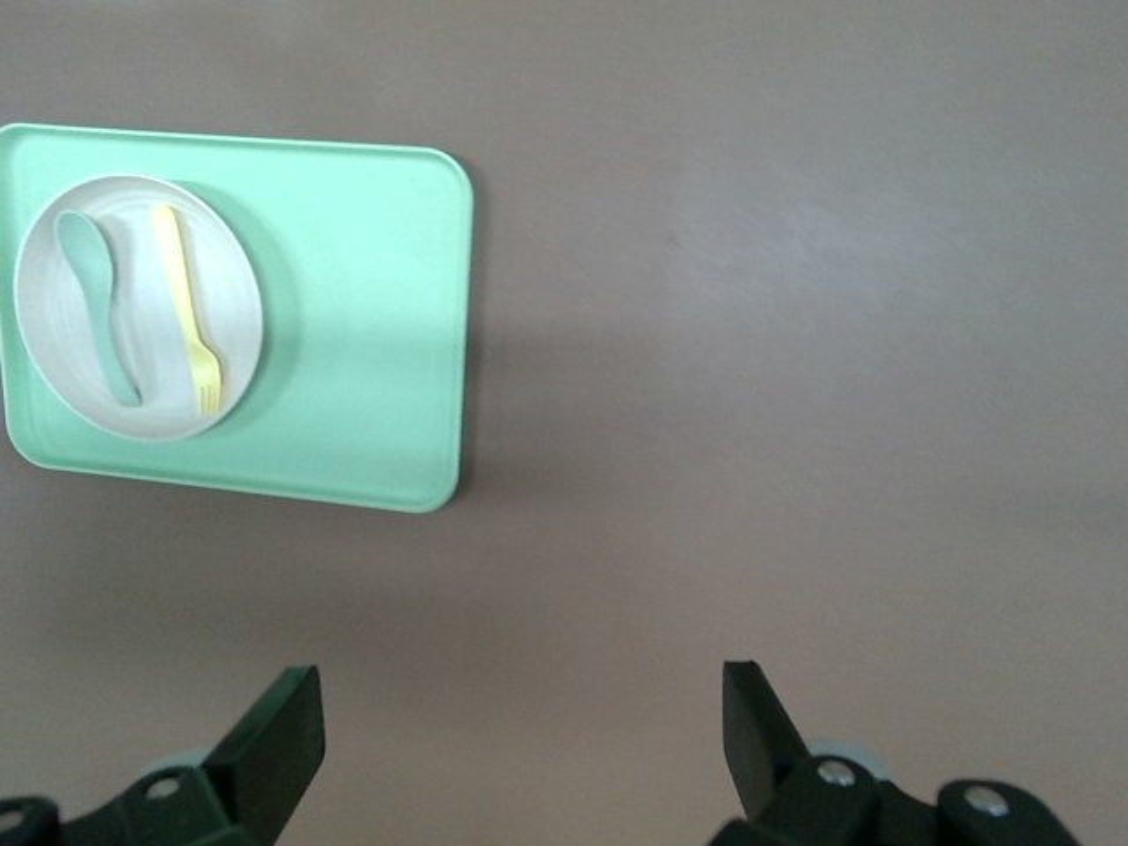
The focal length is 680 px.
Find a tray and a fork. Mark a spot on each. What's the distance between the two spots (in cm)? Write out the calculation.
Tray: at (349, 230), depth ≈ 49.7 cm
Fork: at (166, 228), depth ≈ 50.5 cm
Difference in the image plane ≈ 14.0 cm
Depth difference = 50.5 − 49.7 = 0.8 cm
Total distance = √(difference in the image plane² + depth difference²) = √(14.0² + 0.8²) = 14.0 cm
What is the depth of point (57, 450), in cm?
55.8
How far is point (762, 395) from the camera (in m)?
0.485
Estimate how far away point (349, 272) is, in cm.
50.3
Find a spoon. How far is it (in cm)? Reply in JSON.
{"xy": [83, 245], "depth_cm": 50.2}
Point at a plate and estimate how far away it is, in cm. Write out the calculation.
Position in the image: (53, 318)
Opposite edges: (77, 184), (200, 430)
Apparent size = √((200 − 77)² + (430 − 184)²) = 275 px
Real size ≈ 19.6 cm
Depth = focal length × real size ÷ apparent size = 680 × 19.6 ÷ 275 = 48.5 cm
